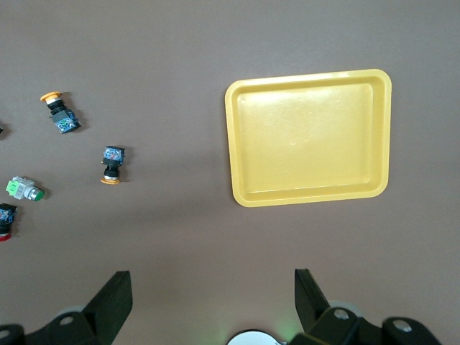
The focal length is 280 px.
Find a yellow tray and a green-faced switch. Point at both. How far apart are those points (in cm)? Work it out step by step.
Yellow tray: at (308, 136), depth ≈ 59.5 cm
Green-faced switch: at (22, 189), depth ≈ 59.1 cm
Offset across the image ≈ 62.4 cm
Depth offset = 59.5 - 59.1 = 0.4 cm
Straight-line distance = √(offset across the image² + depth offset²) = √(62.4² + 0.4²) = 62.4 cm
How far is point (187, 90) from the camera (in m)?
0.575
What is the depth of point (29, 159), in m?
0.605
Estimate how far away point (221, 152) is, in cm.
60.2
